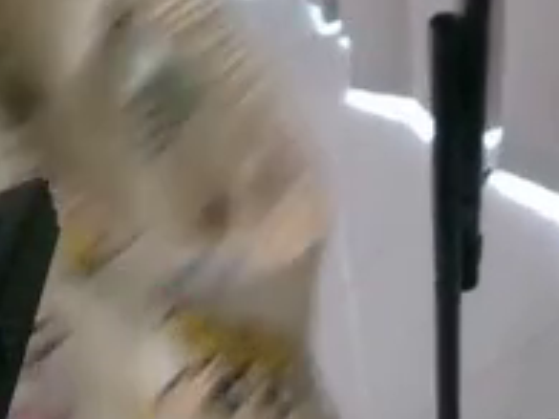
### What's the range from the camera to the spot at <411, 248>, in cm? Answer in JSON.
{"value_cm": 141.3}

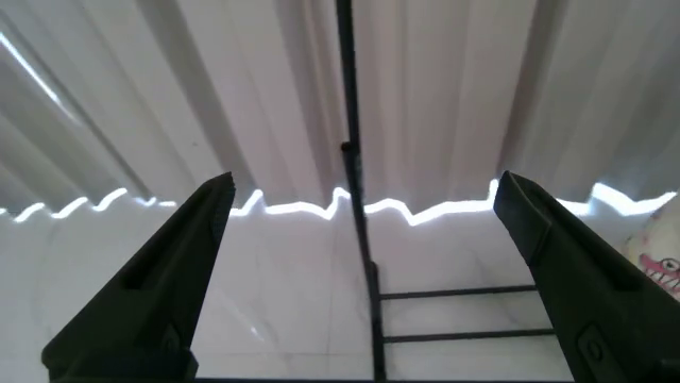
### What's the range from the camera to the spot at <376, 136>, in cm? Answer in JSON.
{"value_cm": 110.9}

